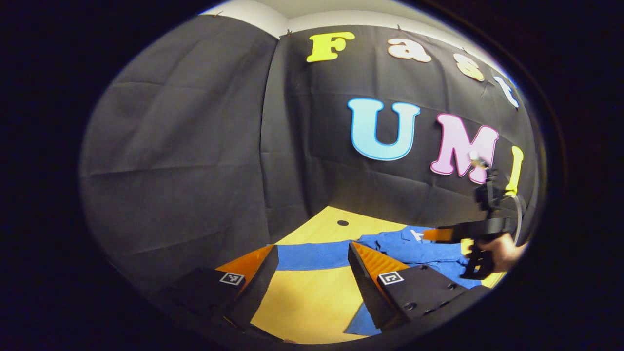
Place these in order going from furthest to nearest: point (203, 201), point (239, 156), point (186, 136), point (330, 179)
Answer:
point (330, 179)
point (239, 156)
point (203, 201)
point (186, 136)

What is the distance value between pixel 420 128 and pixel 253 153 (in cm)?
81.5

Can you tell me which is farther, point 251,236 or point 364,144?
point 251,236

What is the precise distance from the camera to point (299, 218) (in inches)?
39.56

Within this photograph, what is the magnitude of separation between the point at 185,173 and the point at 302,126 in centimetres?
65.3

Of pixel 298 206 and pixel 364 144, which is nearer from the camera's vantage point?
pixel 364 144

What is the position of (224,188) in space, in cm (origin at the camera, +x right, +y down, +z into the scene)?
(-42.0, 4.9, 65.9)

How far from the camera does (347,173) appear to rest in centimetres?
76.6

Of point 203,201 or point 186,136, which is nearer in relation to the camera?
point 186,136

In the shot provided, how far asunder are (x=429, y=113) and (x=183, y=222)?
121.3cm

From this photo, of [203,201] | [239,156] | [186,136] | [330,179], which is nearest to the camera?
[186,136]

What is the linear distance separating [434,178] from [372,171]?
1.008ft

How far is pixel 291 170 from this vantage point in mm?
892

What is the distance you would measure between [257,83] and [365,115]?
0.617m

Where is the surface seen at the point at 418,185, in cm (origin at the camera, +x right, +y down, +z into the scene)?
(48.0, 2.6, 59.4)

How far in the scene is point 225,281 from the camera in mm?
62

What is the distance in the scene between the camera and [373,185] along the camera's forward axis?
2.337 feet

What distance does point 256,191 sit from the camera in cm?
80.2

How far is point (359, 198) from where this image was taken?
2.531ft

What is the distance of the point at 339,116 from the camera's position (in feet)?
2.287

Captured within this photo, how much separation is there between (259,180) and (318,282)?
0.643m

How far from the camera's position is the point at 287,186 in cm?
90.9

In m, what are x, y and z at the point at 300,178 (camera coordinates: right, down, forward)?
(-0.072, -0.012, 0.924)
